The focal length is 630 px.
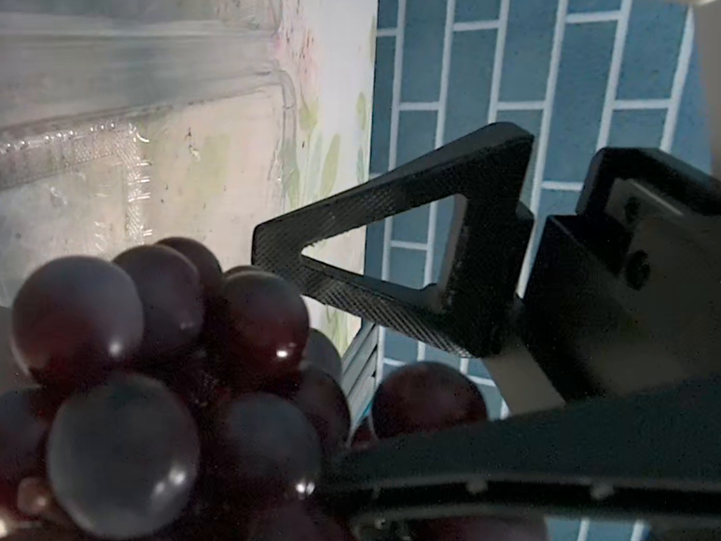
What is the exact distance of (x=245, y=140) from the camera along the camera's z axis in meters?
0.321

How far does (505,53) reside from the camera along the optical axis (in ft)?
2.007

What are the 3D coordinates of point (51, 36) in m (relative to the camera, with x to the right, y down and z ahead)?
(-0.092, -0.067, 0.172)

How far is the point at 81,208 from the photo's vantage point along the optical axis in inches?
7.68

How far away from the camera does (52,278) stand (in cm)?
10.0

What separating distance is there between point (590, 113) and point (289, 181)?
0.320 m

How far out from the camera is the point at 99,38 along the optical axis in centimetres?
19.5

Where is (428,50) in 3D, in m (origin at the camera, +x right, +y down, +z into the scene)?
(0.051, -0.185, 0.623)

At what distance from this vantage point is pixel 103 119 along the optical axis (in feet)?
0.661

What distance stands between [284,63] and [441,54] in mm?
291

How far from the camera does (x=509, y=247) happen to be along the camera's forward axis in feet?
0.639

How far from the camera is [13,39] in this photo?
0.157 metres

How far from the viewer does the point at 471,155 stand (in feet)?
0.606

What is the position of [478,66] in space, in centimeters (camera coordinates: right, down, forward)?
(9.2, -16.7, 61.9)
